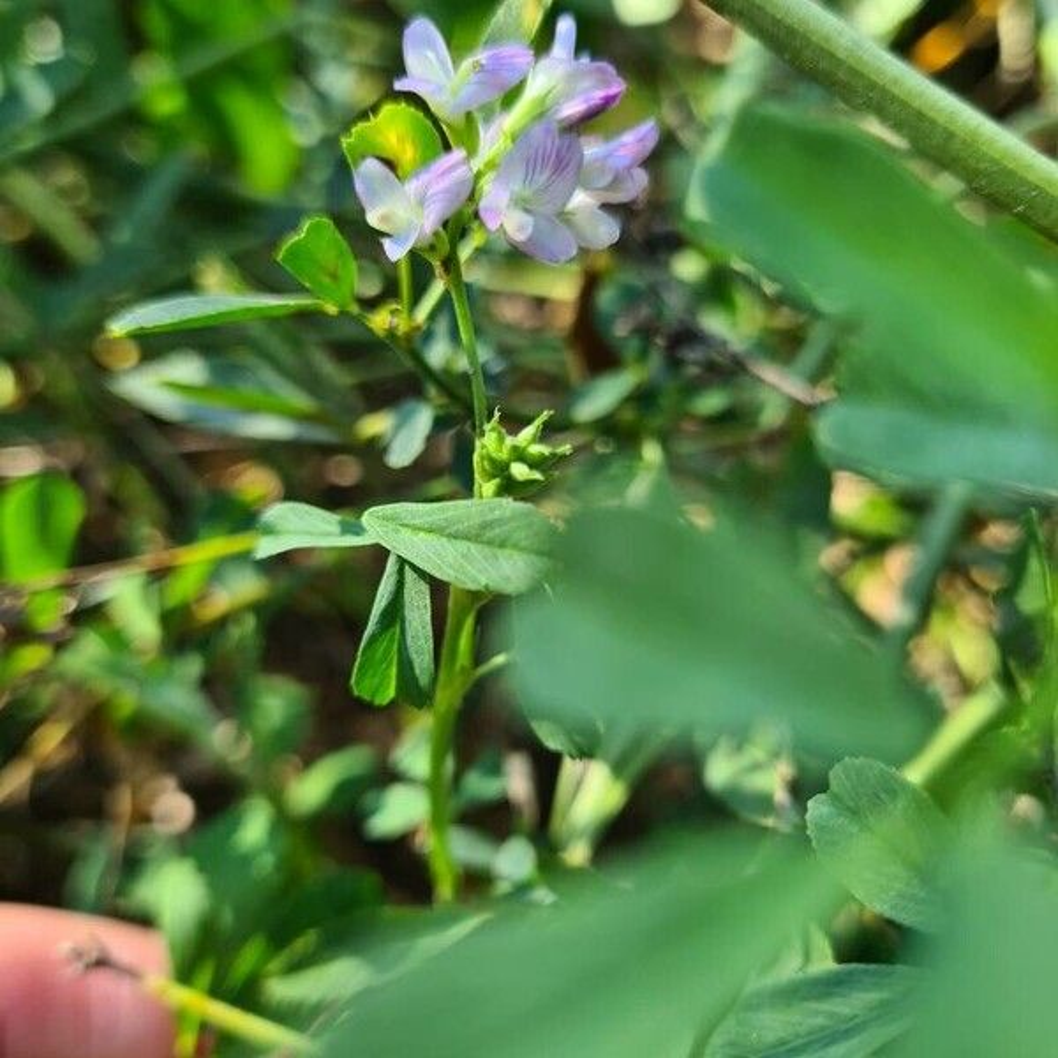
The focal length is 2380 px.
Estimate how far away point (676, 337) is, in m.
0.24
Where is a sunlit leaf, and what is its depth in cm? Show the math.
Position in the image: (706, 639)
Edge pixels: (529, 600), (928, 709)
Size in pixels = sqrt((928 - 529)^2 + (709 - 600)^2) = 414 px
Physical size ≈ 2.1 cm
Distance = focal length * physical size / size in pixels = 2380 * 2.1 / 414 = 12.1 cm
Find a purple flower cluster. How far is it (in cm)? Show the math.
Position in the image: (514, 149)
Edge pixels: (358, 166), (655, 145)
Size in pixels = sqrt((655 - 358)^2 + (166 - 145)^2) = 298 px
Physical size ≈ 2.2 cm
Distance = focal length * physical size / size in pixels = 2380 * 2.2 / 298 = 17.6 cm
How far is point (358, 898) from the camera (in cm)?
22.8
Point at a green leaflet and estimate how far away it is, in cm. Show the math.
Position in the image: (205, 312)
Edge pixels: (106, 325), (323, 305)
Size in pixels = sqrt((323 - 106)^2 + (325 - 305)^2) = 218 px
Physical size ≈ 1.7 cm
Distance = focal length * physical size / size in pixels = 2380 * 1.7 / 218 = 18.6 cm
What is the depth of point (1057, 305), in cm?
13.3
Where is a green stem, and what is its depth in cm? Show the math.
Position in the image: (447, 736)
Edge pixels: (439, 901), (461, 588)
Size in pixels = sqrt((461 - 439)^2 + (901 - 588)^2) = 314 px
Physical size ≈ 2.5 cm
Distance = focal length * physical size / size in pixels = 2380 * 2.5 / 314 = 18.9 cm
